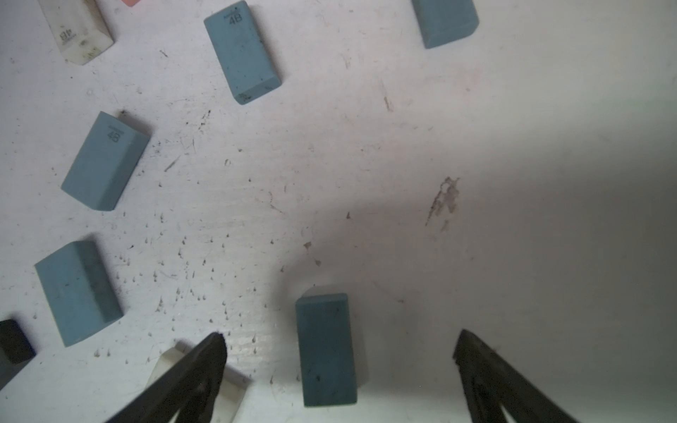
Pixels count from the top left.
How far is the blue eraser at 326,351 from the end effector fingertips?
The gap from the gripper tips to the blue eraser at 326,351 is around 19 millimeters.

